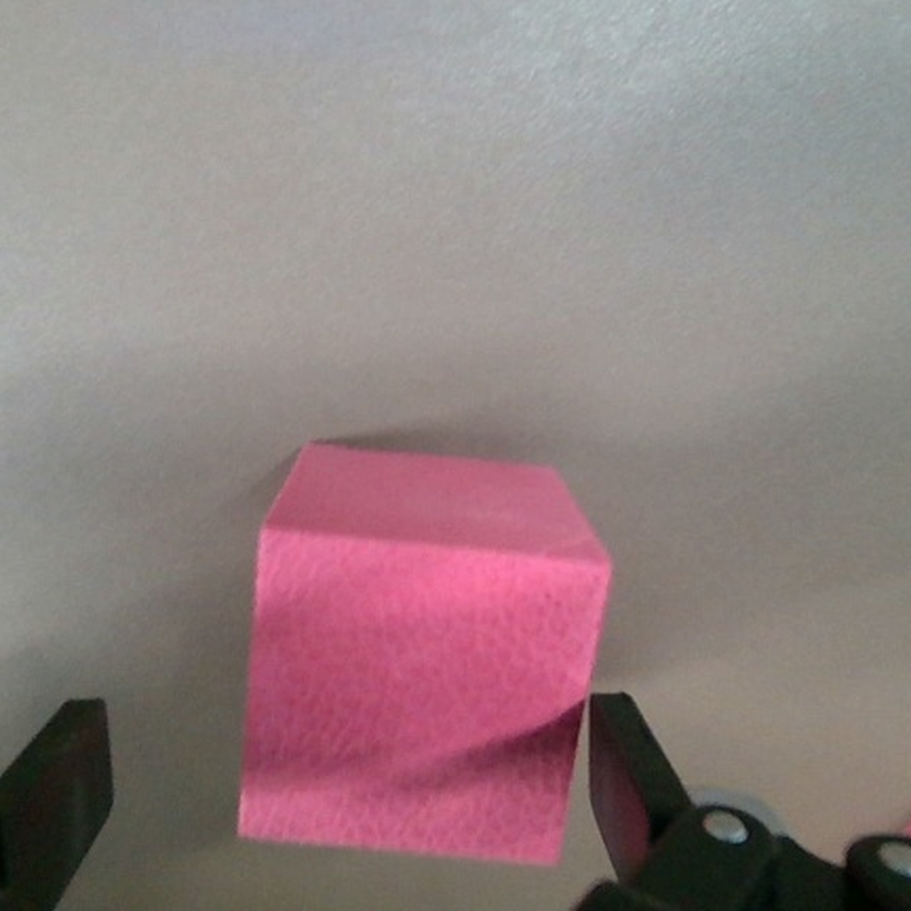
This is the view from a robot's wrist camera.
Not the length, the width: how wide is the pink block at (431, 589)?

About 5.6 cm

